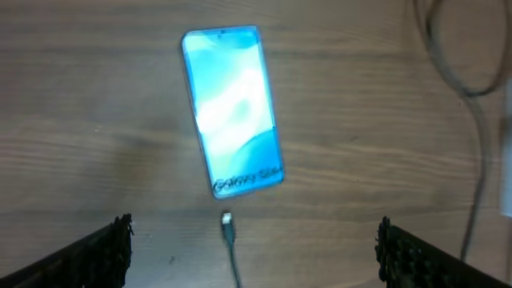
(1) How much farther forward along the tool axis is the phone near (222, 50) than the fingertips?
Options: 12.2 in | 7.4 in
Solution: 7.4 in
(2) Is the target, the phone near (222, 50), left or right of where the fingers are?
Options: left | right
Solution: left
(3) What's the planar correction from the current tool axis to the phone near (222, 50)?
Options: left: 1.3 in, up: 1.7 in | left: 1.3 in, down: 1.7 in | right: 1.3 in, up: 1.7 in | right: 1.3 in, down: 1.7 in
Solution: left: 1.3 in, up: 1.7 in
